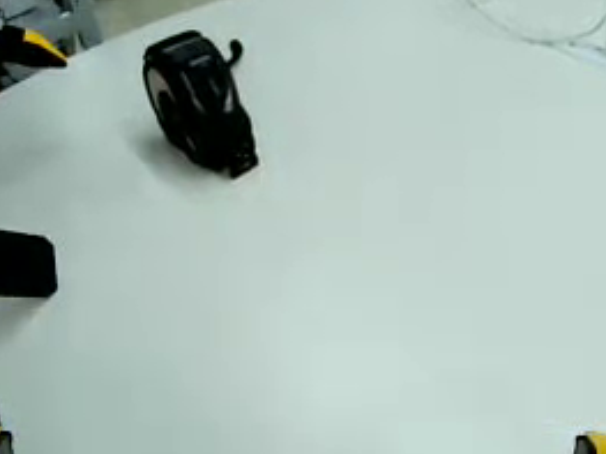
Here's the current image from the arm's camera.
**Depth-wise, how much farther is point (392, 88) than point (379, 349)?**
Approximately 17.6cm

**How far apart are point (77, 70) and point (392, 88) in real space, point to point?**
Approximately 38.3cm

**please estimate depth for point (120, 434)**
Approximately 19.3cm

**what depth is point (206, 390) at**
Approximately 20.8cm

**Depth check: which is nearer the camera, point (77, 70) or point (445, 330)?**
Point (445, 330)

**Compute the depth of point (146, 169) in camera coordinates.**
Approximately 34.4cm

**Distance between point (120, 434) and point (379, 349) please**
Approximately 12.3cm

